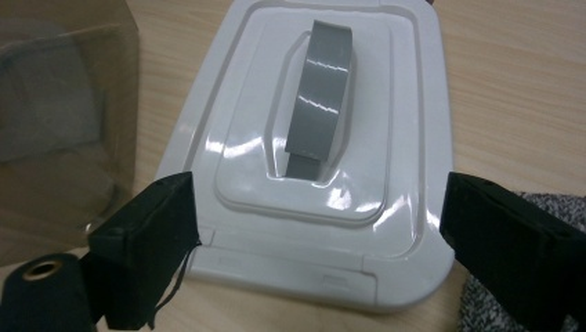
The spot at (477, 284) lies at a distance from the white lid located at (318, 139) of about 10 cm.
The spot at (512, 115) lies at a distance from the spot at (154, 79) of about 26 cm.
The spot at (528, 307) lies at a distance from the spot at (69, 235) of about 21 cm.
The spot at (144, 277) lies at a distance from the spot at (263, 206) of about 10 cm.
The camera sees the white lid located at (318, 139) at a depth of 16 cm.
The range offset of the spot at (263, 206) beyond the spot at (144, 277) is 10 cm.
